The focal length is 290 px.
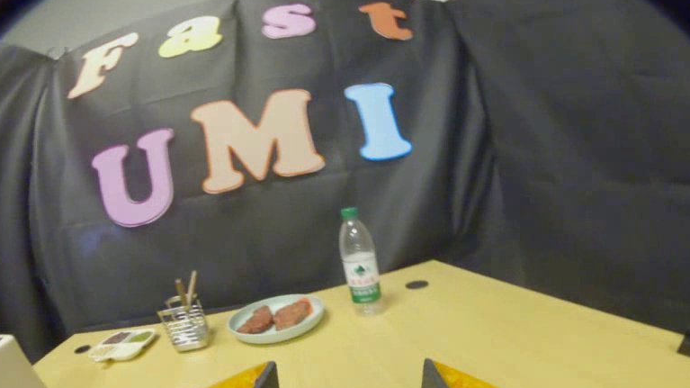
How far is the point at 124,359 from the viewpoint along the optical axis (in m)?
0.394

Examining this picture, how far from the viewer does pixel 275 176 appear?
34.49 inches

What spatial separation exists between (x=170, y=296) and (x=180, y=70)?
2.827ft

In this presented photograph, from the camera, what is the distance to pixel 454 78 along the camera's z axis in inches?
39.65

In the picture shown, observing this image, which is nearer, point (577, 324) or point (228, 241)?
point (577, 324)

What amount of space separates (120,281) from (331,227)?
71.8 cm

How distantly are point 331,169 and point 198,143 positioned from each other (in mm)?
428

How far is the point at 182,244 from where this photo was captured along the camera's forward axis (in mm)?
774

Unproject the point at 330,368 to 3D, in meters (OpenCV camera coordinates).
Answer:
(-0.023, 0.275, 0.342)

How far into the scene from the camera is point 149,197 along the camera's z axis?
2.503ft

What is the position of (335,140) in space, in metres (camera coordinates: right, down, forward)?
(-0.032, -0.197, 0.937)

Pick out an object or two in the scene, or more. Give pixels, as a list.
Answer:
- water bottle [360, 264]

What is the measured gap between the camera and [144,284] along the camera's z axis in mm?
719

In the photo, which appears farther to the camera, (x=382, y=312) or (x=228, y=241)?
(x=228, y=241)

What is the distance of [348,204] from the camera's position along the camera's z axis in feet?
3.021

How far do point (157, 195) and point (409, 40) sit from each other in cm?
113.8

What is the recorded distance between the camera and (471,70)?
1034 mm

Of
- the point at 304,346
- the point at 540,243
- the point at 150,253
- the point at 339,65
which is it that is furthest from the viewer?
the point at 339,65
